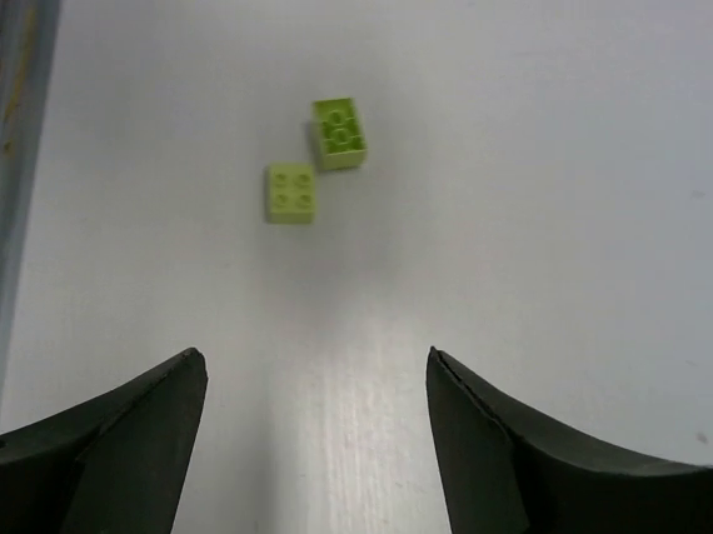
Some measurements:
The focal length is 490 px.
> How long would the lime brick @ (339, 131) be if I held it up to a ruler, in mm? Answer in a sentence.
The maximum extent of the lime brick @ (339, 131) is roughly 52 millimeters.
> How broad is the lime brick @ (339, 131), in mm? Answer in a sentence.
The real-world width of the lime brick @ (339, 131) is close to 34 millimeters.
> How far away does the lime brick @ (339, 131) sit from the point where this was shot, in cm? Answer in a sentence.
From the lens, the lime brick @ (339, 131) is about 36.1 centimeters away.
